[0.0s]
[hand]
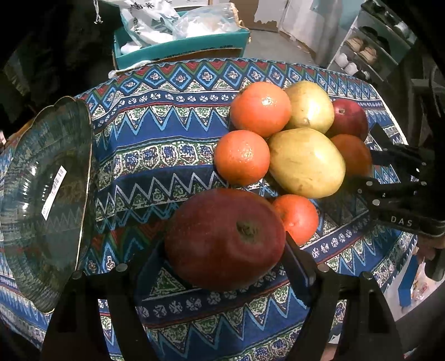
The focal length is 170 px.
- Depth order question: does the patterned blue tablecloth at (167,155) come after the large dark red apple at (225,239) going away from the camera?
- Yes
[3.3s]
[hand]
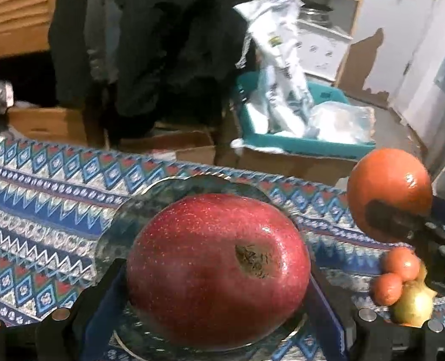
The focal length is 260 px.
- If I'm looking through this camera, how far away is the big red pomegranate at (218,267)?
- I'd estimate 7.9cm.
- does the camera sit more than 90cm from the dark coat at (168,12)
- No
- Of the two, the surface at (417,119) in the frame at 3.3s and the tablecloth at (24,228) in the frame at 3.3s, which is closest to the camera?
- The tablecloth at (24,228) in the frame at 3.3s is closest.
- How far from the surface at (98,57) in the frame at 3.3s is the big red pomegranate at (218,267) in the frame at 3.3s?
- The distance is about 58.2cm.
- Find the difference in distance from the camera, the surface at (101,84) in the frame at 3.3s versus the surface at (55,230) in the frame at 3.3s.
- Estimated 24.6cm.
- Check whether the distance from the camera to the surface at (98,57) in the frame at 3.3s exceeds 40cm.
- Yes
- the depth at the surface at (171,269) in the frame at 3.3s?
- The depth is 7.9cm.
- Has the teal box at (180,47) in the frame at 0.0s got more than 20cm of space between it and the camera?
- Yes
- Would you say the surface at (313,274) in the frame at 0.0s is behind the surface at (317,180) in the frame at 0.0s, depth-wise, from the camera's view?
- No
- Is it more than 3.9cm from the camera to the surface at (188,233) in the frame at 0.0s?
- Yes
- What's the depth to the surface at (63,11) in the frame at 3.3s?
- It's about 40.5cm away.
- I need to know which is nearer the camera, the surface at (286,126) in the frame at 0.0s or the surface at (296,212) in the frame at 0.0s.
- The surface at (296,212) in the frame at 0.0s is in front.
